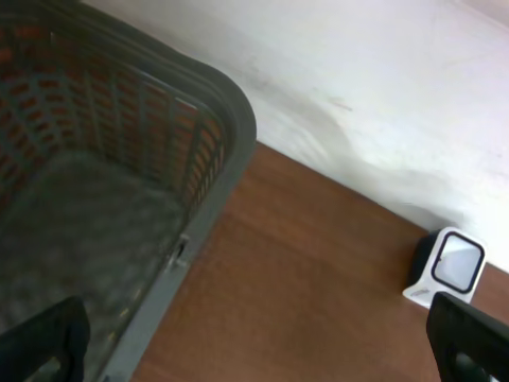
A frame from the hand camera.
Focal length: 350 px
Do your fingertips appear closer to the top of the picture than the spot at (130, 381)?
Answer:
Yes.
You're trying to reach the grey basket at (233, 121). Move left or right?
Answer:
Left.
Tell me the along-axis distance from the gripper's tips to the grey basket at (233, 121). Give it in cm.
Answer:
23.6 centimetres.
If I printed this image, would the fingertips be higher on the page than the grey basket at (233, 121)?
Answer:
No.
